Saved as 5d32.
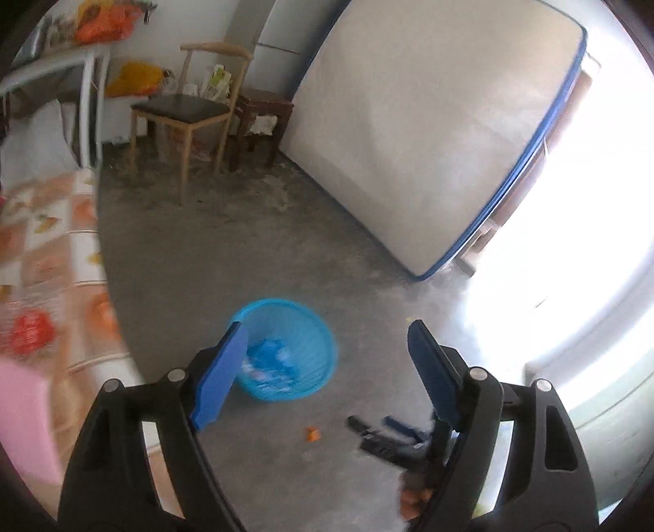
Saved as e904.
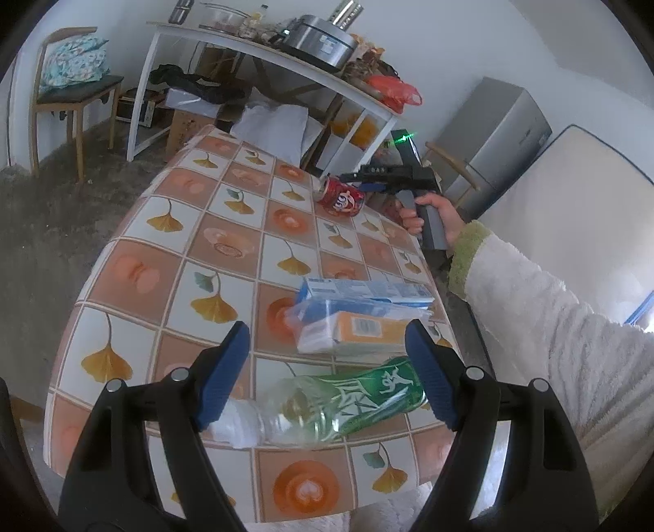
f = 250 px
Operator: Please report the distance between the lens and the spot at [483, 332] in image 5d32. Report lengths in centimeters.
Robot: 124.3
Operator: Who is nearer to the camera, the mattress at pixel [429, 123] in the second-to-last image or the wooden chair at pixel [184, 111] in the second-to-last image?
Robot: wooden chair
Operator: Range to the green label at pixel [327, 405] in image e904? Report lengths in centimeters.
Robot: 17.7
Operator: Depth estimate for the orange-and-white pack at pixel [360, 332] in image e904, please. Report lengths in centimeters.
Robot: 23.7
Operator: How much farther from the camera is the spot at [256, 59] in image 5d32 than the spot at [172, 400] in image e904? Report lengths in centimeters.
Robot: 117.2
